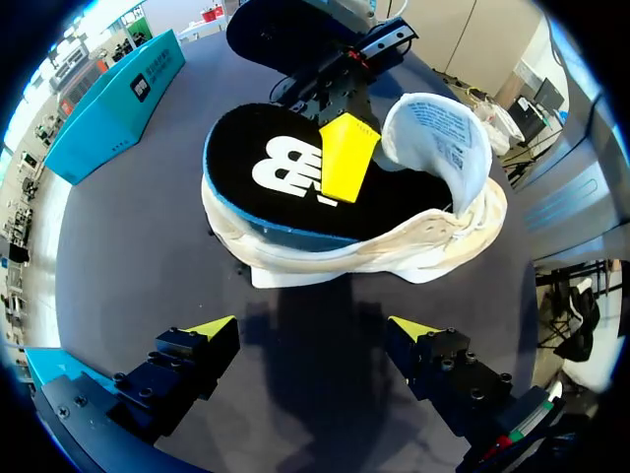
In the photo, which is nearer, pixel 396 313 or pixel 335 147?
pixel 335 147

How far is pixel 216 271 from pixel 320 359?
132 mm

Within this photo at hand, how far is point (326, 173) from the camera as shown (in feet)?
0.30

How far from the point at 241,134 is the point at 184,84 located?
456mm

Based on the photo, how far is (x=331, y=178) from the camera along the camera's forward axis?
0.296 feet

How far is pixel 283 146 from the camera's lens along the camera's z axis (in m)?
0.09

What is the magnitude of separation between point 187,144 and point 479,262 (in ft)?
1.39

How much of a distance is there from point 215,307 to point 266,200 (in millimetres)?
154

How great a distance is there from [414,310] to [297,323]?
11.5cm

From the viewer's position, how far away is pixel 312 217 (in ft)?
0.29

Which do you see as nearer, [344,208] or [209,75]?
[344,208]

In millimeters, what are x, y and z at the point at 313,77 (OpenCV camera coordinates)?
(0, -111, 110)

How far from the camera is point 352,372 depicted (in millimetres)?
166

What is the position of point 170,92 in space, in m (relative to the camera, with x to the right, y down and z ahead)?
(-0.321, -0.334, 0.293)

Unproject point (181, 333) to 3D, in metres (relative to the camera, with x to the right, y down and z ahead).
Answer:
(-0.056, 0.040, 0.070)

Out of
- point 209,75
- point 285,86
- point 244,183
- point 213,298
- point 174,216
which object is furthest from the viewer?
point 209,75

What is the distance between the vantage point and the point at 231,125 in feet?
0.24

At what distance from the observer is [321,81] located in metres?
0.11

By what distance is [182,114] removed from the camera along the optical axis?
0.26 meters

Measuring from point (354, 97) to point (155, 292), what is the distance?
0.858 feet

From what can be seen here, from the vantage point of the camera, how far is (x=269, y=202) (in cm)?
7.8

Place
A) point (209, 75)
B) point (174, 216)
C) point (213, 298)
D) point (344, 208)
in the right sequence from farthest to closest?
point (209, 75), point (174, 216), point (213, 298), point (344, 208)

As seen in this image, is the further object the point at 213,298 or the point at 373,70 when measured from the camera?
the point at 213,298
